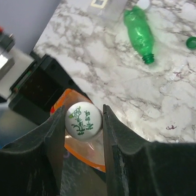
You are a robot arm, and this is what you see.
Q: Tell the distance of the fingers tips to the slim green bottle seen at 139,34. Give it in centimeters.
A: approximately 37.8 centimeters
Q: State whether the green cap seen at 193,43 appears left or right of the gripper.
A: right
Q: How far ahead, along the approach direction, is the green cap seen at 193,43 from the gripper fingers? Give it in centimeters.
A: approximately 28.7 centimeters
